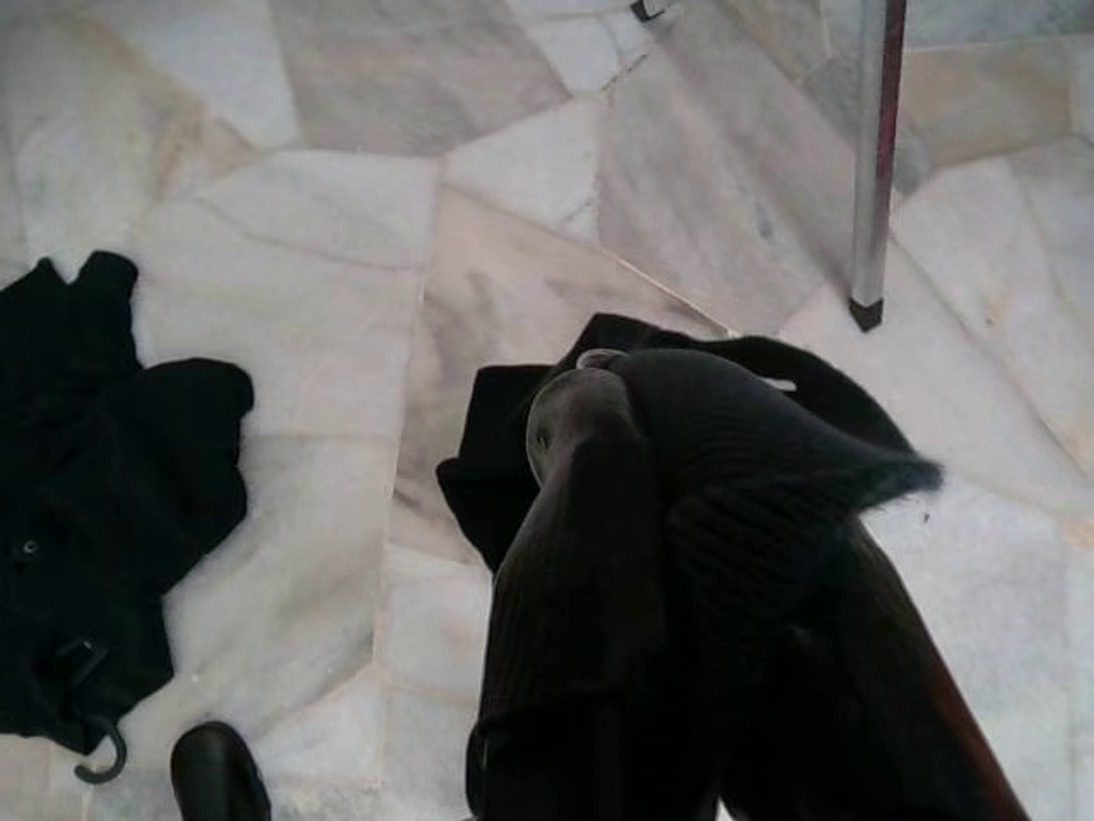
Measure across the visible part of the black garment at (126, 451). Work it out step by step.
Real size ~ 44.9 cm
Opposite edges: (126, 260), (126, 712)
Size in the image = 712 - 260 = 452 px
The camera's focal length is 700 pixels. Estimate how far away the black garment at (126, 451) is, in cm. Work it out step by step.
Distance = focal length * real size / size in the image = 700 * 44.9 / 452 = 69.5 cm
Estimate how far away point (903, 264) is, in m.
0.719
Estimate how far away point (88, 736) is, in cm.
62.7
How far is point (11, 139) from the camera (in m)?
0.791
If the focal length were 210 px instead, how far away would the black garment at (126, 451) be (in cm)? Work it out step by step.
Distance = focal length * real size / size in the image = 210 * 44.9 / 452 = 20.9 cm
